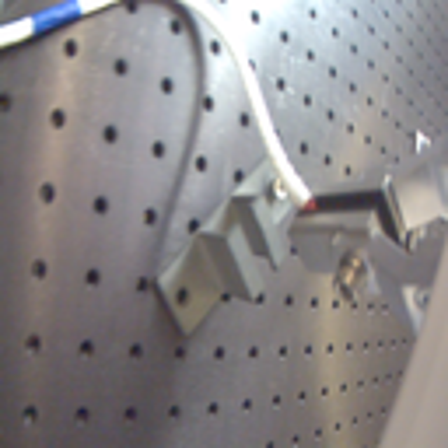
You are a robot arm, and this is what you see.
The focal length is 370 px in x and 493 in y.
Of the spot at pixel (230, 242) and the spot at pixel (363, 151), the spot at pixel (230, 242) is higher.
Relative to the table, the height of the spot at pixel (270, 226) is 2.9 cm.
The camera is 16.1 cm above the table.
